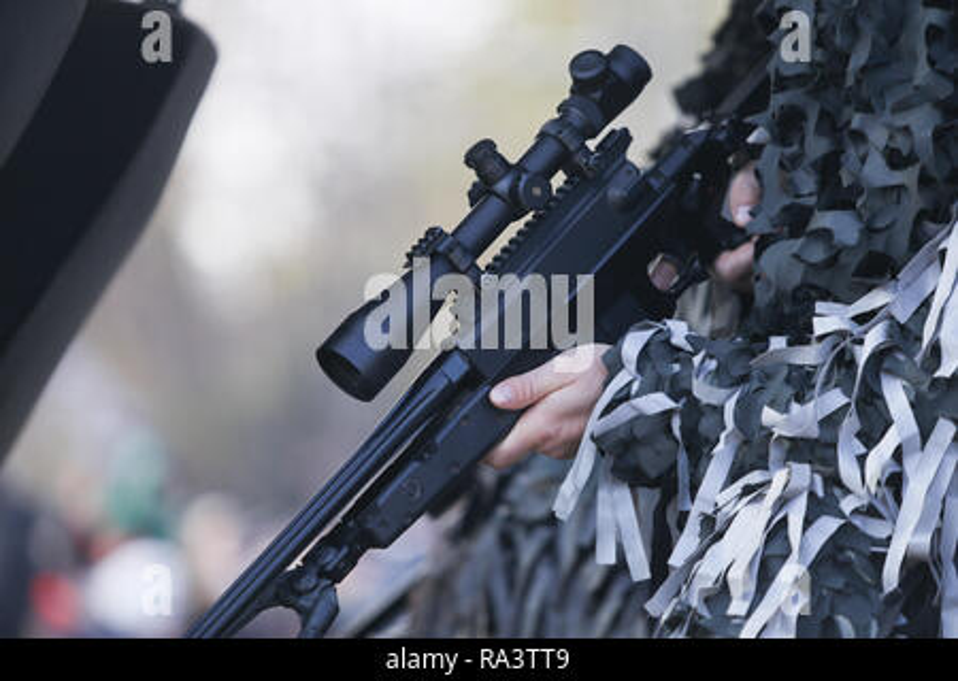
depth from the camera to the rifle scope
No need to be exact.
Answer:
1.7 meters
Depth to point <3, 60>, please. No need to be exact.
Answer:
1.7 meters
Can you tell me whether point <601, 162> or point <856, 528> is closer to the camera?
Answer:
point <856, 528>
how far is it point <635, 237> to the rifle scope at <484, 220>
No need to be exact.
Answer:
0.1 meters
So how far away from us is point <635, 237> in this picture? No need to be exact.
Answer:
1.7 meters
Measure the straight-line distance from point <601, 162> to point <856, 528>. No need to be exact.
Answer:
0.4 meters
